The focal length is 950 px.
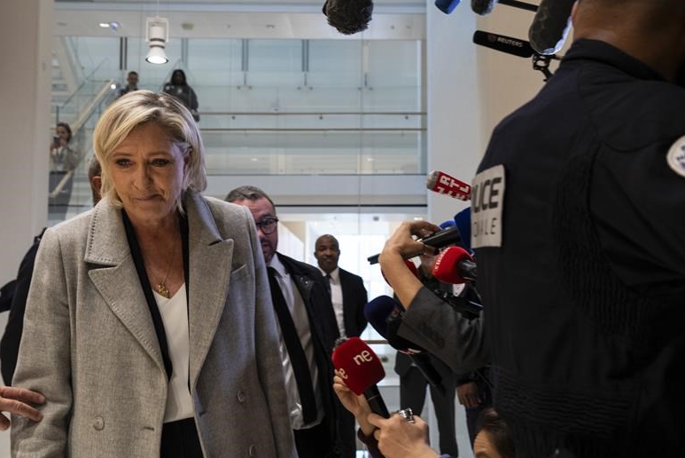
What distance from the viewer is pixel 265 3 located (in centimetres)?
1375

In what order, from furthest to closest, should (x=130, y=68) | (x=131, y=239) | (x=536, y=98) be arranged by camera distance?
(x=130, y=68)
(x=131, y=239)
(x=536, y=98)

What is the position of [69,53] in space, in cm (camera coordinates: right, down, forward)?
(-362, -233, 1270)

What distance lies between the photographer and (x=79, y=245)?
2.23 meters

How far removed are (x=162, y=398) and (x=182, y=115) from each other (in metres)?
0.68

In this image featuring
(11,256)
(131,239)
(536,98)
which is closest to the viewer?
(536,98)

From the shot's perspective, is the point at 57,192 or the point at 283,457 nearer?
the point at 283,457

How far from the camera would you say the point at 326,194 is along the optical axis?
13258 mm

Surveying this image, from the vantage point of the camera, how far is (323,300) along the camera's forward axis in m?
3.66

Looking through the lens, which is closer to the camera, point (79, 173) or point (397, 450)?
point (397, 450)

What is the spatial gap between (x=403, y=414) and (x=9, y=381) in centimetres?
135

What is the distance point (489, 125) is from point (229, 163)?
726cm

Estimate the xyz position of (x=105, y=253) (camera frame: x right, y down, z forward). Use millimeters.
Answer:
(-545, 55, 2205)

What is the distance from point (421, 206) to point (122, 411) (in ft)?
35.3

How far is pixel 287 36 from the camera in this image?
46.7 feet

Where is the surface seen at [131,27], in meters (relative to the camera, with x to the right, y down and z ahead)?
(-2.98, -2.85, 13.45)

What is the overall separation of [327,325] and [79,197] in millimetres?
7031

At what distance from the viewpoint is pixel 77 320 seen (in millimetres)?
2163

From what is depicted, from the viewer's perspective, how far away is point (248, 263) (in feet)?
7.87

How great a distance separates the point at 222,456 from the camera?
2.15 metres

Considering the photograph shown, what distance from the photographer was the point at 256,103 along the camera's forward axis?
45.1 ft

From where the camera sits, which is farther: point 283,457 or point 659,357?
point 283,457

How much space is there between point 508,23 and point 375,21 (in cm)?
824
